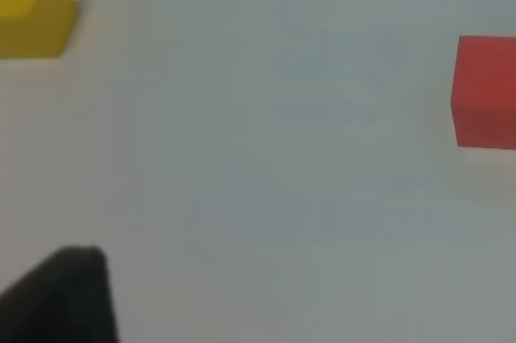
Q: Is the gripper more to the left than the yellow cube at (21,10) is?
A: no
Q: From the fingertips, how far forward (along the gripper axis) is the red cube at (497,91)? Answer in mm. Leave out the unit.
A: 240
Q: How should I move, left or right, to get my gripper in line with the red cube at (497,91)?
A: right
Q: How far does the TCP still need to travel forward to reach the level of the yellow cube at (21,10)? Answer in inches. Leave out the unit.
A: 13.6
